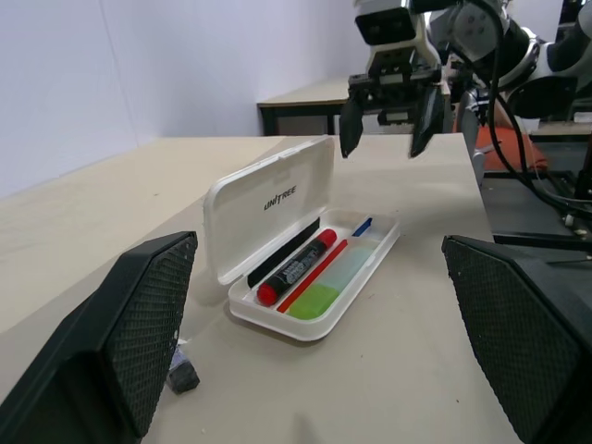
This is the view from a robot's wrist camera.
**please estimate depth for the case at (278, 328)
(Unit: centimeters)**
approximately 25 cm

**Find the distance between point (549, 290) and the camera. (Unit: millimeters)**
approximately 66 mm

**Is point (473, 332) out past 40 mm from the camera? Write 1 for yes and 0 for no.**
1

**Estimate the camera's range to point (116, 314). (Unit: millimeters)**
approximately 62 mm

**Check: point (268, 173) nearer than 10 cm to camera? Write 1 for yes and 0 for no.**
0

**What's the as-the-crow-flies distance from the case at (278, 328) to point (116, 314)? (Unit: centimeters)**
approximately 20 cm

